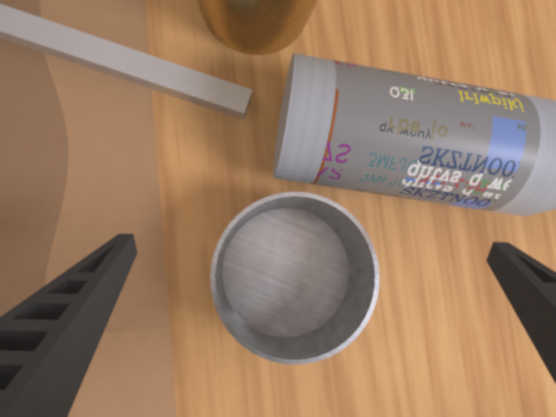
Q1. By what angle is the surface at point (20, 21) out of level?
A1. approx. 0 degrees

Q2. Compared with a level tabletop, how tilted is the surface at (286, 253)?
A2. approx. 0 degrees

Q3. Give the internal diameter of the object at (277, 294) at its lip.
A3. approx. 5.7 cm

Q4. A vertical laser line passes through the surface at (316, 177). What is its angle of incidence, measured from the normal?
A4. approx. 76 degrees

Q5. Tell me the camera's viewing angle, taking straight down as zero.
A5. approx. 8 degrees

